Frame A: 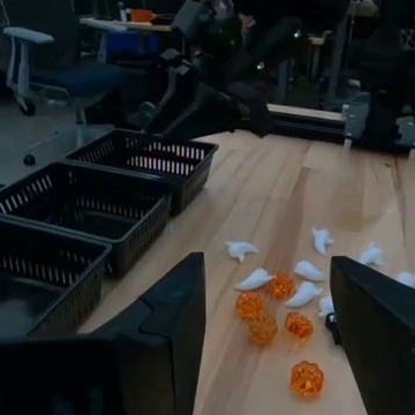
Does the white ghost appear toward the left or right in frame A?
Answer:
right
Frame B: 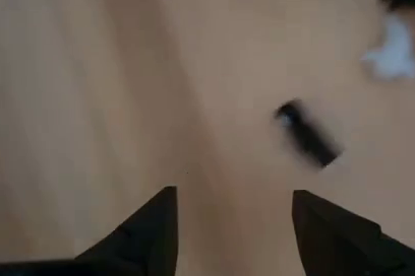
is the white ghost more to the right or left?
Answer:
right
